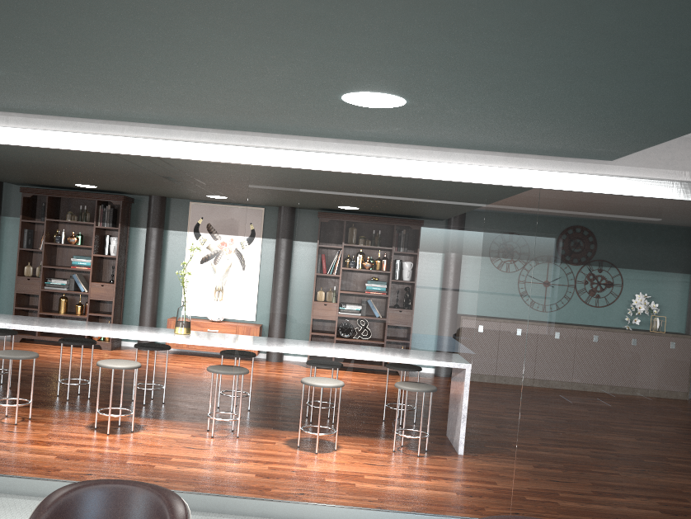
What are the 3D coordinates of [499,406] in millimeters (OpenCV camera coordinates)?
(819, 783, 3917)

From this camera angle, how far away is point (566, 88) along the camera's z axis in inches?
95.3

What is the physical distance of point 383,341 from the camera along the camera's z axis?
3.91 meters

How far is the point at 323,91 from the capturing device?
8.93 ft

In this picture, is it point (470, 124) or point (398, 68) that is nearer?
point (398, 68)

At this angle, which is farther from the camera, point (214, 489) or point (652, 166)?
point (214, 489)

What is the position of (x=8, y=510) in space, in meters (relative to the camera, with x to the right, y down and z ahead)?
(-1.72, 1.28, 3.65)

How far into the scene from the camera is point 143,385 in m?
7.16

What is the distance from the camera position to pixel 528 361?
154 inches

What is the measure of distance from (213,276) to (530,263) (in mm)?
6399

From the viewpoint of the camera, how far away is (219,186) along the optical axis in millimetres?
7317

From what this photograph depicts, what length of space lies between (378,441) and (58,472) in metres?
1.96

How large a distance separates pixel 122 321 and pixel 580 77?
8362 mm

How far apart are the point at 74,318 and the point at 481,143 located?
297 inches

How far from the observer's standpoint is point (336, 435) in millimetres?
3908

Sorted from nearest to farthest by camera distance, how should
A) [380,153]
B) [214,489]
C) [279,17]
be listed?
[279,17] → [380,153] → [214,489]

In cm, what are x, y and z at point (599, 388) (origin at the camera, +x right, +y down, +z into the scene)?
(135, 68, 392)

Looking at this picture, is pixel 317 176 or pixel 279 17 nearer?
pixel 279 17

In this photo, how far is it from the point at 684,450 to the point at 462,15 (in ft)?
10.1

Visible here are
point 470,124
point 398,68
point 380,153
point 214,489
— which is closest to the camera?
point 398,68

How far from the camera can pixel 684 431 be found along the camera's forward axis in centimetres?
393

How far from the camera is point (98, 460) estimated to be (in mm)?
4620

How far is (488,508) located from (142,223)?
7014 mm
